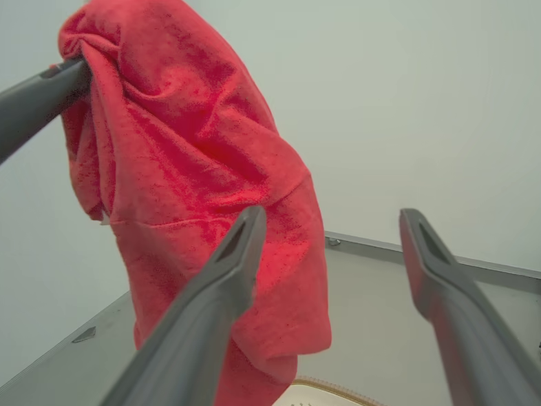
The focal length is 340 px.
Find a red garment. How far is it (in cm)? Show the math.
Position in the image: (179, 154)
Opposite edges: (114, 232), (299, 158)
Size in pixels = sqrt((299 - 114)^2 + (232 - 158)^2) = 199 px
True size: about 9.4 cm
Distance from the camera = focal length * true size / size in pixels = 340 * 9.4 / 199 = 16.1 cm
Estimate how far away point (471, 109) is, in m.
0.68
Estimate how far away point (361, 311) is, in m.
0.80
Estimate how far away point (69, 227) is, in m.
0.69
